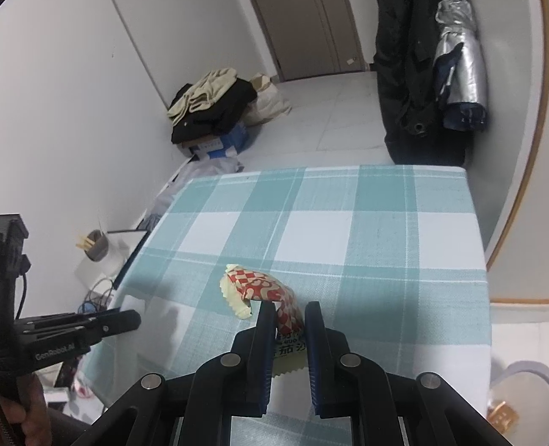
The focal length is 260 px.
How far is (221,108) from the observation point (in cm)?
114.5

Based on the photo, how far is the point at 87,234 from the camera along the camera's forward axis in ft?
3.006

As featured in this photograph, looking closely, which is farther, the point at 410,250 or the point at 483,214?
the point at 483,214

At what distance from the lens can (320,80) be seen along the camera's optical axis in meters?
2.065

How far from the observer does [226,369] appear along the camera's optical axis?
0.219ft

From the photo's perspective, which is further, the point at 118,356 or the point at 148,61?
the point at 148,61

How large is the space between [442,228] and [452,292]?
72mm

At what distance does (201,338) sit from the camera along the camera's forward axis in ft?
0.771

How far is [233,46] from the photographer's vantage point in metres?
1.761

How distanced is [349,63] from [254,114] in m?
1.230

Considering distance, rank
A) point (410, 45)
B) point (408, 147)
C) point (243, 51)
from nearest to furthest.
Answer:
point (410, 45) → point (408, 147) → point (243, 51)

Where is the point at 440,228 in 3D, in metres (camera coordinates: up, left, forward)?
(-0.003, -0.166, 0.223)

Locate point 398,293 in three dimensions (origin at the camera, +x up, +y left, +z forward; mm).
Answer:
(-59, -105, 199)

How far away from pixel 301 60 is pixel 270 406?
2.621m

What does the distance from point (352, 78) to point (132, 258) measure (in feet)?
6.775

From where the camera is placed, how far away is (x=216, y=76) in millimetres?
1294

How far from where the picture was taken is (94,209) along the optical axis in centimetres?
94.3
